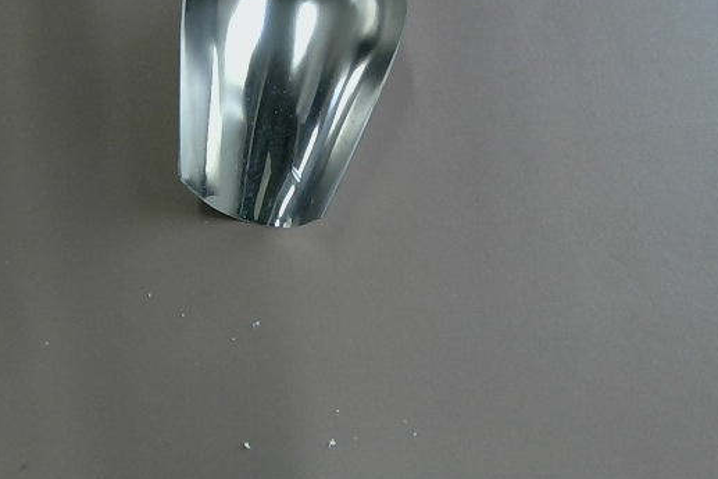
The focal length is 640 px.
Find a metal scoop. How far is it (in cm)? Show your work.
Position in the image: (286, 92)
Edges: (181, 24), (403, 29)
Apparent span = sqrt((403 - 181)^2 + (29 - 24)^2) = 222 px
Physical span: about 9.6 cm
Depth = focal length * physical span / apparent span = 640 * 9.6 / 222 = 27.7 cm
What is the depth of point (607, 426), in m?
0.291
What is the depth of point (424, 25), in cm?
31.2
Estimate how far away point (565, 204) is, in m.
0.301
